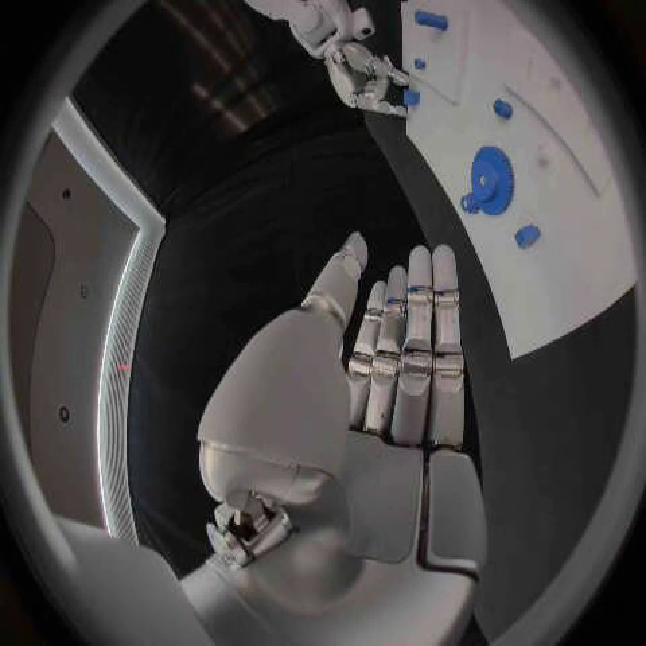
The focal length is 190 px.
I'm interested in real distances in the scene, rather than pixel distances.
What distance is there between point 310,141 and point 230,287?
2.834 ft

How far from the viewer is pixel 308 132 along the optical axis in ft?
3.18

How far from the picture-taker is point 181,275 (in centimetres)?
83.4

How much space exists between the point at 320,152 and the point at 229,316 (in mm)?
857

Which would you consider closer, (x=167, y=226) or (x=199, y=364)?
(x=199, y=364)

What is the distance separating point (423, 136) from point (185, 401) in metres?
1.01

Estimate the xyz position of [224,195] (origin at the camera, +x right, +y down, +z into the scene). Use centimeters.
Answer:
(-65.6, -65.1, 95.8)

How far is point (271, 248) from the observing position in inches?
29.16

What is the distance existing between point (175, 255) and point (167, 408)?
0.75 meters

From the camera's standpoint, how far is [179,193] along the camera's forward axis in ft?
3.48

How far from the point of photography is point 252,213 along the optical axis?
83.9cm

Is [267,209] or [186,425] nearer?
[186,425]

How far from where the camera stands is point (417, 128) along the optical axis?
0.23m

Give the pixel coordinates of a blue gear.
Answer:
(489, 176)

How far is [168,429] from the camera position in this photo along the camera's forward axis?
59.7cm

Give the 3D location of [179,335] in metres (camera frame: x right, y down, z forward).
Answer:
(-0.709, 0.045, 0.720)

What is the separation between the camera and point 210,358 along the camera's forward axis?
2.152 feet
